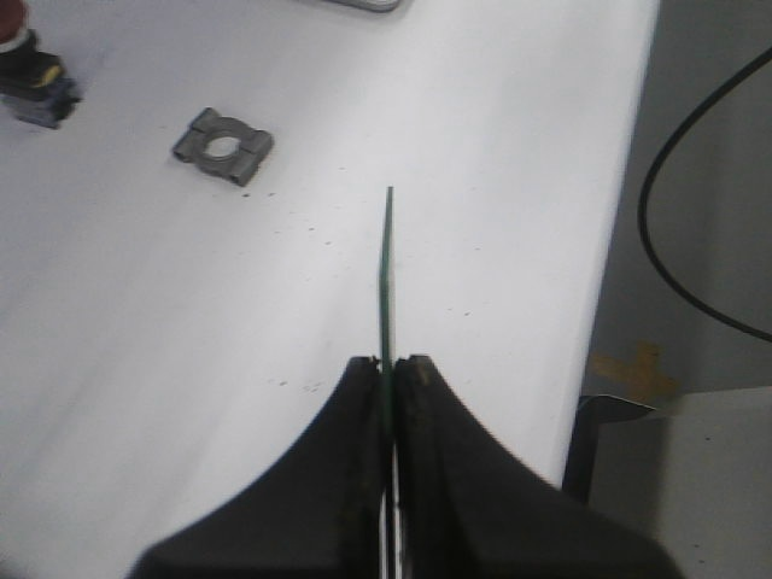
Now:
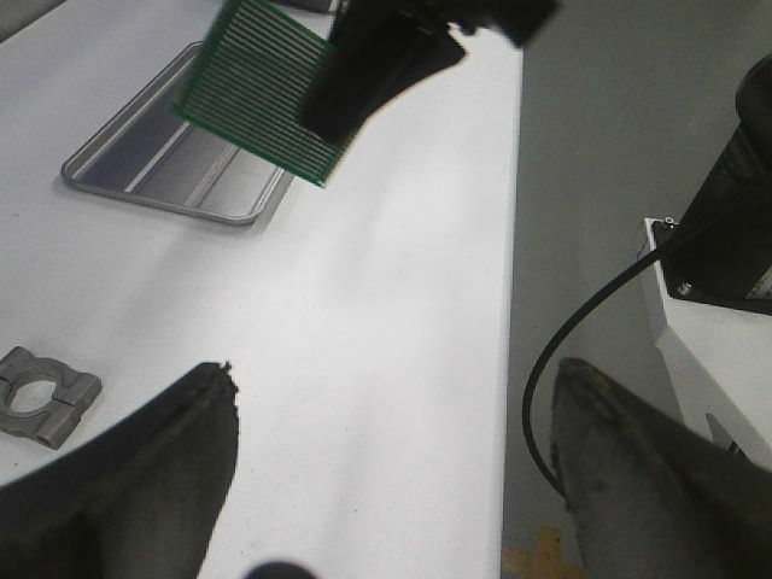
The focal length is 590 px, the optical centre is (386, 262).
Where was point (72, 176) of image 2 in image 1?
out of view
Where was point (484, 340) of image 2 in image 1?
[613, 124]
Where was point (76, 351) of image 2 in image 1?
[251, 115]
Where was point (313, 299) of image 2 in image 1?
[449, 81]
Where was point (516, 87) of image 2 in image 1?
out of view
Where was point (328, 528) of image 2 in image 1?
[457, 262]
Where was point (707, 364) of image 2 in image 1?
out of view
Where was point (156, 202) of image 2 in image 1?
out of view
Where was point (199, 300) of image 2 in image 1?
[348, 79]
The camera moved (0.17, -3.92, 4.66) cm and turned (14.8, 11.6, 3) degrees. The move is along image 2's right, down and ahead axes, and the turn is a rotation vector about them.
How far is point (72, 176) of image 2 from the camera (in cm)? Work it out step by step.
Match in image 1: out of view, so can't triangulate
Depth by eye: about 42.8 cm
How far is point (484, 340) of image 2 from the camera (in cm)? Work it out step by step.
Match in image 1: (613, 124)
Lens distortion: small
Corrected for the turn = (613, 124) rotated by (-14.8, -11.6, -3) degrees = (477, 275)
Shift in y = 275 - 340 = -65 px
Pixels from centre = 275 - 262 = 13 px
Depth = (focal length * move down - pixels from centre * move ahead) / shift = (590 * (-3.92) - 13 * 4.66) / (-65) = (-2312.8 - 60.58) / (-65) = -2373.38 / (-65) = 36.5 cm
